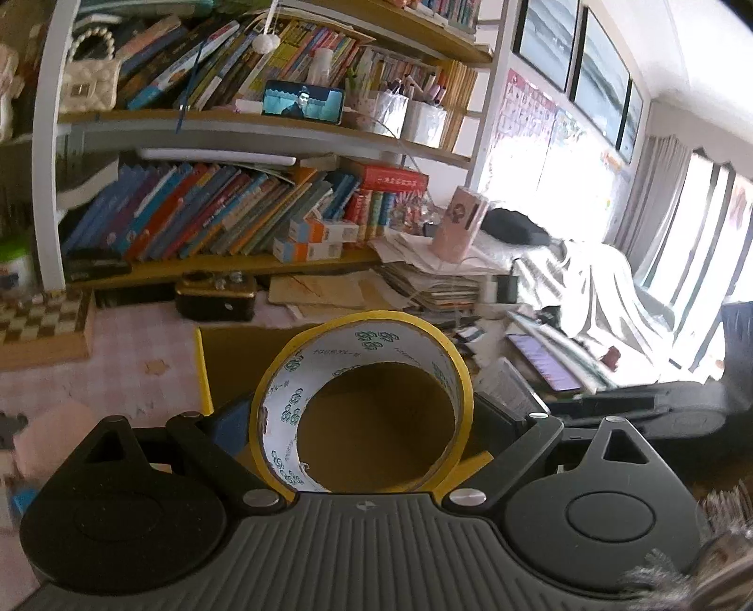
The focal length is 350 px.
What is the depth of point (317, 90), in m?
0.560
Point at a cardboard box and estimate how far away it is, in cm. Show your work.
Location: (286, 251)
Edges: (273, 250), (341, 254)
Size in the image = sqrt((341 - 273)^2 + (254 - 250)^2) = 68 px
Real size: about 15.2 cm
Depth = focal length * real size / size in the image = 350 * 15.2 / 68 = 78.2 cm
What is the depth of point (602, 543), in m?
0.040
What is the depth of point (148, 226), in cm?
55.7
